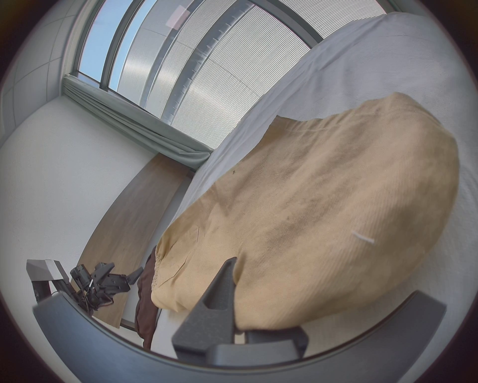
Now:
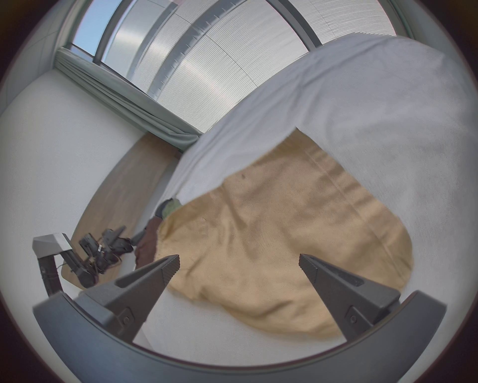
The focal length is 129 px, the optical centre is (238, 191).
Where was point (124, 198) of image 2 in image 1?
[133, 221]
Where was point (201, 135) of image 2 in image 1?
[212, 151]
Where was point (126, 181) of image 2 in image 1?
[136, 203]
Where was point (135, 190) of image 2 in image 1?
[145, 212]
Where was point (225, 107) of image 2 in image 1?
[234, 121]
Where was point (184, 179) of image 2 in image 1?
[192, 200]
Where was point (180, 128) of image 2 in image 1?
[191, 147]
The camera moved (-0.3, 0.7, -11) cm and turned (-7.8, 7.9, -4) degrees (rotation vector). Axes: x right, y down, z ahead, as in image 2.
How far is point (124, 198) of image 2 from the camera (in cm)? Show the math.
Same point in image 1: (133, 221)
Lens distortion: too large to triangulate
Depth ≈ 78.7 cm
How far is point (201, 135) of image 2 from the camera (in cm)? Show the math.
Same point in image 1: (212, 151)
Lens distortion: too large to triangulate
Depth ≈ 122.5 cm
